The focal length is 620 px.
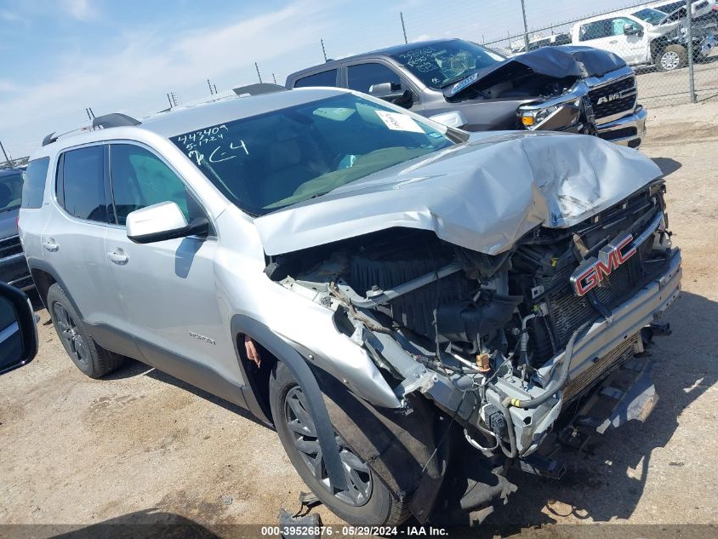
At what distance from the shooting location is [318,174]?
3531 millimetres

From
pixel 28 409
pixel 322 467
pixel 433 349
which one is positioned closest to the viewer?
pixel 433 349

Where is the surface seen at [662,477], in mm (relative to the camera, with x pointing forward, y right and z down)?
(2933, 1423, 974)

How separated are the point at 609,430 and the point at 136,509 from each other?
2684 mm

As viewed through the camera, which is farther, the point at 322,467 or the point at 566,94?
the point at 566,94

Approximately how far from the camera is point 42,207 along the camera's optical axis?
16.6 feet

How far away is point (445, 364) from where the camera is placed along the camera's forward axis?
253 centimetres

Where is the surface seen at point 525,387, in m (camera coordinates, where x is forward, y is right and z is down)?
(2.48, 0.66, 0.47)

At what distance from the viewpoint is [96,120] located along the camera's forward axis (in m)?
4.70

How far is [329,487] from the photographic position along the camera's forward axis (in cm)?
305

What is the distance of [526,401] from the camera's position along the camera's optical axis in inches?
94.4

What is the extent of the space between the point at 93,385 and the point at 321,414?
364 centimetres

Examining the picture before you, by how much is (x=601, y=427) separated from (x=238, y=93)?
3.33 metres

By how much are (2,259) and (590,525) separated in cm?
774

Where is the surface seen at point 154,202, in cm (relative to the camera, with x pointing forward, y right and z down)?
(376, -123, -41)

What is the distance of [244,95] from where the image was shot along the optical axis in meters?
4.37

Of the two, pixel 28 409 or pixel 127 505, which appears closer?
pixel 127 505

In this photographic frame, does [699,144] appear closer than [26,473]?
No

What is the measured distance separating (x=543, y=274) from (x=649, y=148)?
24.5 ft

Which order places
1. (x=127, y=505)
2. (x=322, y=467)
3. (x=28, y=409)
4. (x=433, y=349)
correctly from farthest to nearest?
(x=28, y=409)
(x=127, y=505)
(x=322, y=467)
(x=433, y=349)

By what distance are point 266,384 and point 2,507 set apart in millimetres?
2058

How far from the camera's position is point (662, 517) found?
2.70 meters

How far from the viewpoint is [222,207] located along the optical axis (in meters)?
3.18
